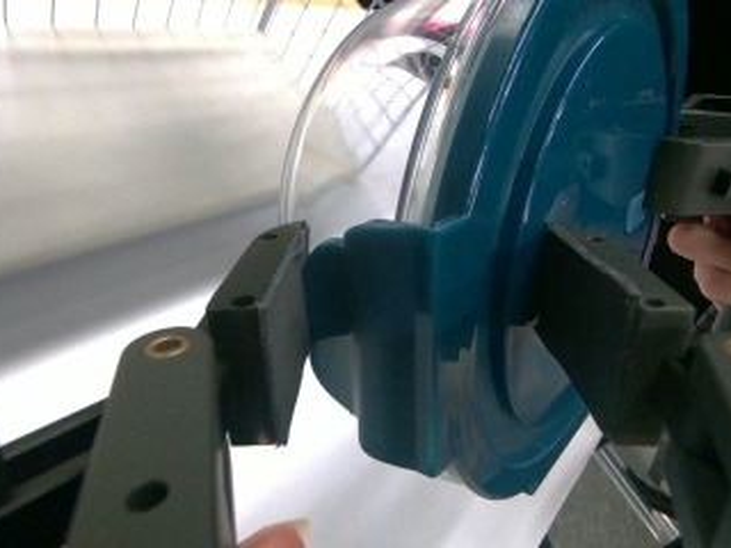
**Question:** depth of pixel [617, 313]
Answer in centimeters.
**Answer:** 8.1

**Question:** depth of pixel [188, 67]
Answer in centimeters.
**Answer:** 36.4

**Question:** depth of pixel [272, 42]
Answer in centimeters.
**Answer:** 43.6

**Question:** depth of pixel [211, 176]
Answer in centimeters.
**Answer:** 32.3

